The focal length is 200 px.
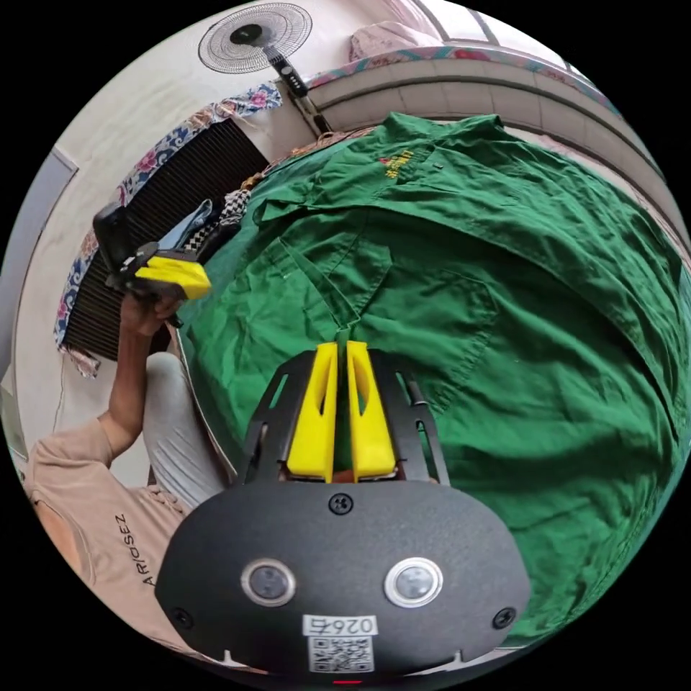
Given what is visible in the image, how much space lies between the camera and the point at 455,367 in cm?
18.5

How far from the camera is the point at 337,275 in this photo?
0.28m

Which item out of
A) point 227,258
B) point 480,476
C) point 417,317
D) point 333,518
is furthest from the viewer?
point 227,258

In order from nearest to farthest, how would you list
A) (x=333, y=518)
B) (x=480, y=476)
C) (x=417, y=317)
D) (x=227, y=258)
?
(x=333, y=518) < (x=480, y=476) < (x=417, y=317) < (x=227, y=258)

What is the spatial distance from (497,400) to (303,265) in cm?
31.5

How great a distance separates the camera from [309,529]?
0.04 m

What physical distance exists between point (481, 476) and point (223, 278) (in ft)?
2.14

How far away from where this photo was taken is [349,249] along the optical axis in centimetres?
28.2

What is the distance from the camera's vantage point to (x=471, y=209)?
0.619 ft

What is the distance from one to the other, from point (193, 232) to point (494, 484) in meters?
0.96

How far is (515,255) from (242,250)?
2.023 feet

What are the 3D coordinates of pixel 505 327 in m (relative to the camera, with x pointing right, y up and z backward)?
(0.162, 0.024, -0.168)

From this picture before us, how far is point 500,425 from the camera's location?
146mm

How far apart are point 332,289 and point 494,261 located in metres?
0.21

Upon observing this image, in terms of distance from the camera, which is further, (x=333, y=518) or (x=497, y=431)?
(x=497, y=431)

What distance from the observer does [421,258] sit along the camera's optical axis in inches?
9.06

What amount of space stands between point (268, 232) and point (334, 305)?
0.28 m

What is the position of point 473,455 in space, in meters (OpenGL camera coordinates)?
(0.113, -0.092, -0.145)

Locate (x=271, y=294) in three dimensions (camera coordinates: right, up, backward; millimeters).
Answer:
(-121, 90, -301)

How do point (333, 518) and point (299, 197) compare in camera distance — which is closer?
point (333, 518)

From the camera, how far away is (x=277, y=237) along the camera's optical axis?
36.2cm

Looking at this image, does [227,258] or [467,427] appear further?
[227,258]

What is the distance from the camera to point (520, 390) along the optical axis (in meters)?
0.15
